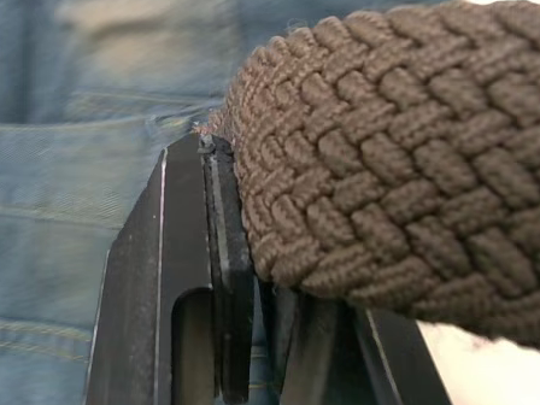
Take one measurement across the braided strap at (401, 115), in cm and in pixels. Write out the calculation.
Real span ≈ 3.7 cm
Opposite edges: (401, 9), (401, 312)
Span in the image = 312 - 9 = 303 px
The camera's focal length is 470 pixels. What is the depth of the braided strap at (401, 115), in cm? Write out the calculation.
Distance from the camera = focal length * real span / span in the image = 470 * 3.7 / 303 = 5.7 cm
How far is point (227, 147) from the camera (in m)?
0.076
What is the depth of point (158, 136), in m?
0.200
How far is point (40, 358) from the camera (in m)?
0.191
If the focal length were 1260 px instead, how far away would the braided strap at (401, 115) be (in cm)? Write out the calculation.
Distance from the camera = focal length * real span / span in the image = 1260 * 3.7 / 303 = 15.4 cm
